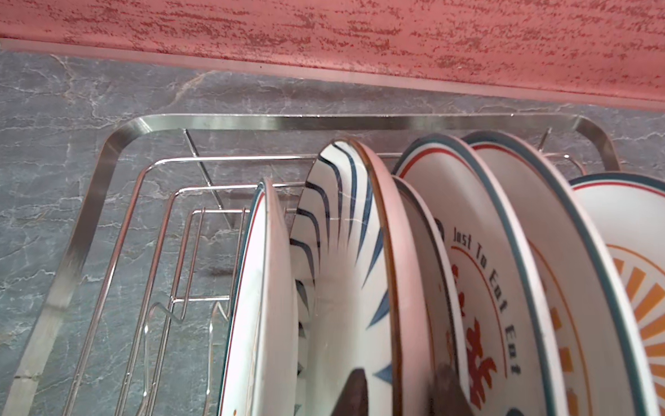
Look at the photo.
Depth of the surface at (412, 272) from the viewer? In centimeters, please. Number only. 9.5
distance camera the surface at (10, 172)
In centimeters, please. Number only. 37.7
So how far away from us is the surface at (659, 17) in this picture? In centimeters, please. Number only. 28.9
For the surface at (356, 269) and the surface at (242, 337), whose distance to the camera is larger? surface at (242, 337)
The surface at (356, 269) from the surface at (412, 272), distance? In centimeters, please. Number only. 5.6
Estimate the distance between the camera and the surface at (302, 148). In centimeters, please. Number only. 36.4
